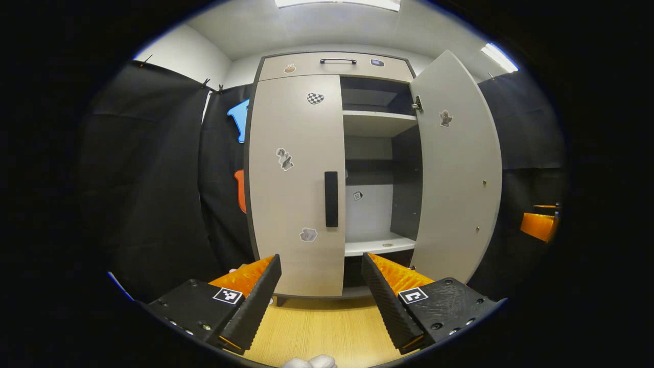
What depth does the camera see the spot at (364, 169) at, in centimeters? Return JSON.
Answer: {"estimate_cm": 55.3}
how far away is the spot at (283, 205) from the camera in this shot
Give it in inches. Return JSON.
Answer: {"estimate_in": 16.1}
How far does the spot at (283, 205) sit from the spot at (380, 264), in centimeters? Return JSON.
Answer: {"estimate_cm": 33.2}
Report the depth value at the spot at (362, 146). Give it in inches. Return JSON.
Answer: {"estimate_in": 21.4}
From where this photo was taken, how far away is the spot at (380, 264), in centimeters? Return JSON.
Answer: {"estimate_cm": 11.5}
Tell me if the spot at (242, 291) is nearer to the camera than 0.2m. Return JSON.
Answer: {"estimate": true}
